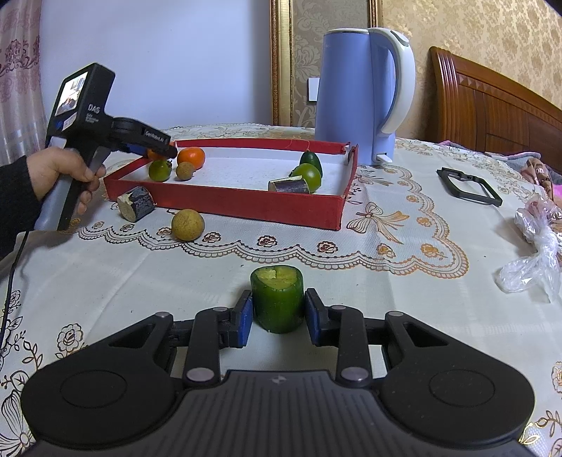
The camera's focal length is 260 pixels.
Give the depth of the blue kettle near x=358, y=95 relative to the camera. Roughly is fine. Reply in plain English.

The image puts the blue kettle near x=358, y=95 at a depth of 14 inches.

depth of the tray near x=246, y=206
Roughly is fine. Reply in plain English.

The camera's distance to the tray near x=246, y=206 comes out to 10 inches.

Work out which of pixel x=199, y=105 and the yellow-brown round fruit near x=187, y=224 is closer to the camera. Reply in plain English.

Comparing pixel x=199, y=105 and the yellow-brown round fruit near x=187, y=224, the smaller distance from the camera belongs to the yellow-brown round fruit near x=187, y=224.

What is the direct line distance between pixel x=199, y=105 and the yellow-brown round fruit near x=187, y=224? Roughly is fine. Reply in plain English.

A straight line from pixel x=199, y=105 to the yellow-brown round fruit near x=187, y=224 would be 37 inches long.

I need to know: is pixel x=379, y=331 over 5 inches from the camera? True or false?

false

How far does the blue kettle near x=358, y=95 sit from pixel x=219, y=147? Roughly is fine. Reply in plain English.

The vector from pixel x=219, y=147 to the blue kettle near x=358, y=95 has a length of 10 inches.

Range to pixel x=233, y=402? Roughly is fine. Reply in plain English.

The camera sees pixel x=233, y=402 at a depth of 2 inches.

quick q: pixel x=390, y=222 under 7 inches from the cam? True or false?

false

